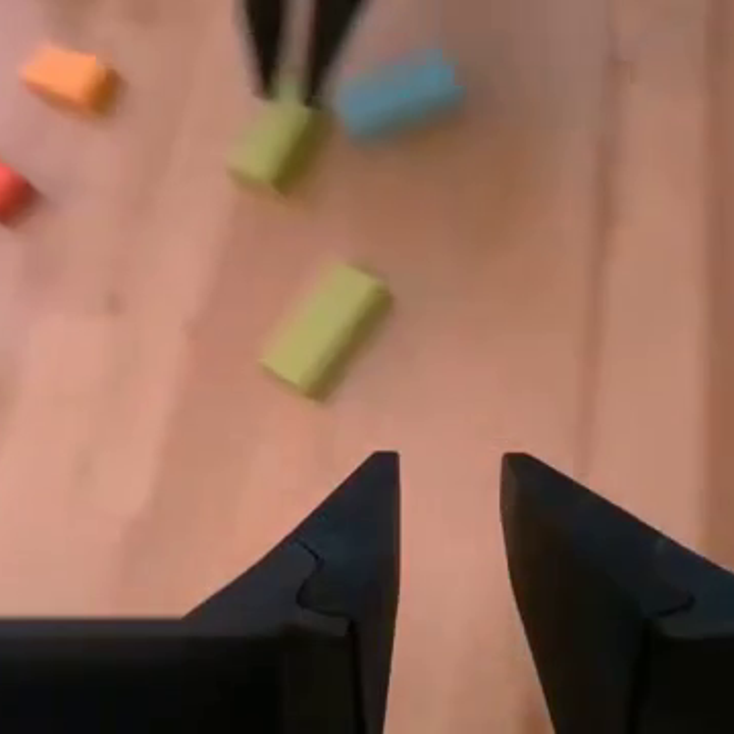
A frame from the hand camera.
straight-line distance the lone green block near <323, 325> to the light blue block near <398, 92>:
133 mm
the light blue block near <398, 92> depth estimate:
340 mm
the light blue block near <398, 92> span:
65 mm
